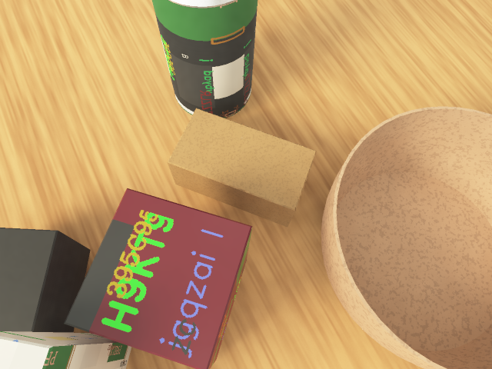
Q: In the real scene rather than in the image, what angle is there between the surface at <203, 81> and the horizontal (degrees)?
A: 90 deg
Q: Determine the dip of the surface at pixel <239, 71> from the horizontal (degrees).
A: 90 deg
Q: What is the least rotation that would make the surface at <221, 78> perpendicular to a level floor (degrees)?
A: 0 deg
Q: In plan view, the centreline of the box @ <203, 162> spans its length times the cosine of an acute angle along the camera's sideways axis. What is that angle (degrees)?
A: 21 deg
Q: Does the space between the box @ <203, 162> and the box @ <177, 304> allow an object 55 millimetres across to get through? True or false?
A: false
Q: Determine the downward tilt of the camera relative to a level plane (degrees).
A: 68 deg
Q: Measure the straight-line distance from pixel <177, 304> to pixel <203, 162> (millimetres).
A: 109 millimetres
